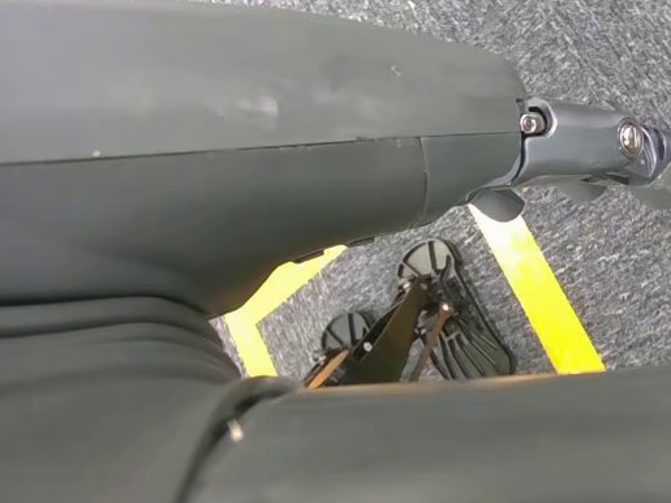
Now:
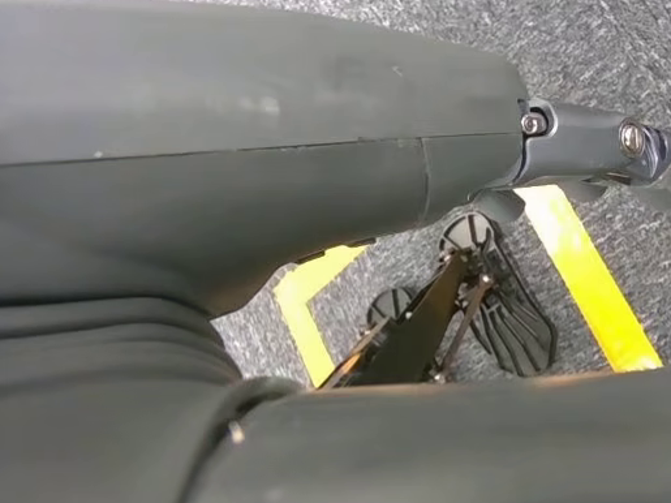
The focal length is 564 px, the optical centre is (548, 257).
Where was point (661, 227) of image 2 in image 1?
[620, 259]
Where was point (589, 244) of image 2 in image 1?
[549, 274]
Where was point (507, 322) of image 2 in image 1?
[466, 350]
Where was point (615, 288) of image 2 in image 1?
[574, 318]
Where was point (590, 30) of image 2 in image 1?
[554, 63]
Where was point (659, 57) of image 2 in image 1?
[621, 94]
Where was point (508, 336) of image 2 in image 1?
[467, 365]
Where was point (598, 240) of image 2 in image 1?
[558, 270]
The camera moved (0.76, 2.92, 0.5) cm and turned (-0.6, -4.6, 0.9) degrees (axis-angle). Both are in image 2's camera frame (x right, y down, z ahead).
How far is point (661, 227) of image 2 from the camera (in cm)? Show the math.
Match in image 1: (620, 259)
Lens distortion: small
With the camera's turn undone = (620, 259) rotated by (0.6, 4.6, -0.9) degrees = (667, 252)
Parallax in y = 252 - 227 = 25 px
Pixels from centre = 252 - 257 = -5 px
Depth = (focal length · move down - pixels from centre · move ahead) / parallax = (564 · 2.92 - (-5) · 0.5) / 25 = (1646.88 - (-2.5)) / 25 = 1649.38 / 25 = 66.0 cm
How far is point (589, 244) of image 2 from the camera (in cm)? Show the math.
Match in image 1: (549, 274)
Lens distortion: small
With the camera's turn undone = (549, 274) rotated by (0.6, 4.6, -0.9) degrees = (595, 268)
Parallax in y = 268 - 244 = 24 px
Pixels from centre = 268 - 257 = 11 px
Depth = (focal length · move down - pixels from centre · move ahead) / parallax = (564 · 2.92 - 11 · 0.5) / 24 = (1646.88 - 5.5) / 24 = 1641.38 / 24 = 68.4 cm
